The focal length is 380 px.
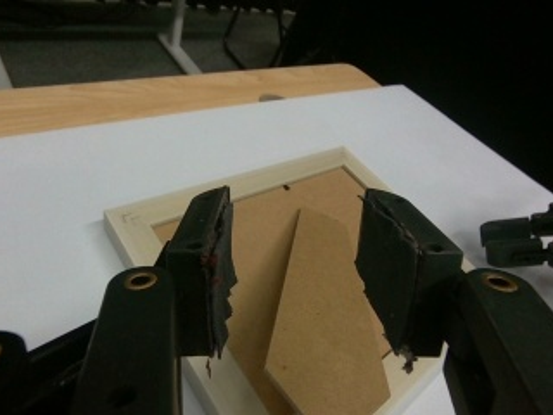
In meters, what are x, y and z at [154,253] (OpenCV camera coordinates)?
(-0.077, 0.029, 0.234)

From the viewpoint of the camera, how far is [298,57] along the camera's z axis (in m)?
1.556

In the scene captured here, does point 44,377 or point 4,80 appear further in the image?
point 4,80

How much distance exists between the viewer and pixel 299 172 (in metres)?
0.342

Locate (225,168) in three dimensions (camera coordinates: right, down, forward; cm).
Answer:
(-4.7, -3.6, 34.3)

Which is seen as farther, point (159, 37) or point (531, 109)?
point (159, 37)

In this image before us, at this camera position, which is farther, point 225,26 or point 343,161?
point 225,26

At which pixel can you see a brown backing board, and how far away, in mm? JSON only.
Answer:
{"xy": [268, 225], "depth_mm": 289}

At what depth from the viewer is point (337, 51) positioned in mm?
1531

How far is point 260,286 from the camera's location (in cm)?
25.1

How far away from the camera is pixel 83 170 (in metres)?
0.288

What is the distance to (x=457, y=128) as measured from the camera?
56.2 centimetres

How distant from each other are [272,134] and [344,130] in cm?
10.3

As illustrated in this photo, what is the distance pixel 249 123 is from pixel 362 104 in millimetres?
196

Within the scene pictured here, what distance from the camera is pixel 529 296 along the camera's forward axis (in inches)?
2.64

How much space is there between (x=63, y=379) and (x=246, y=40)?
2.180m

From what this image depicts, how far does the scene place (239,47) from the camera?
1.929m

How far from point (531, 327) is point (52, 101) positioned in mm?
419
